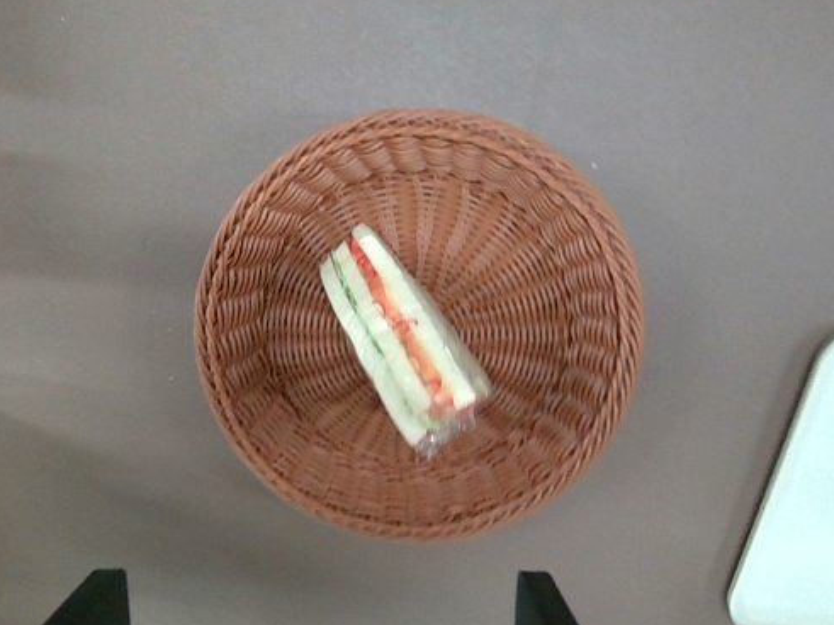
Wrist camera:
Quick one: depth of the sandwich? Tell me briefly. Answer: About 0.388 meters from the camera.
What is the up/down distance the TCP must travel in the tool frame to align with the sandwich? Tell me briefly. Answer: Estimate: 0.033 meters up.
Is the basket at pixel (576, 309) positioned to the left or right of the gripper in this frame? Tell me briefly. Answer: I'd say right.
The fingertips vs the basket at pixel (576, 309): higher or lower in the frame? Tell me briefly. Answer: In the frame, the fingertips appear lower than the basket at pixel (576, 309).
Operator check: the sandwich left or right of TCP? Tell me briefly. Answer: The sandwich? right.
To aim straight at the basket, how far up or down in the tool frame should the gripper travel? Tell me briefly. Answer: It's 0.043 meters up.
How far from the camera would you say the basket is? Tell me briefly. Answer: Estimated at 0.459 meters.
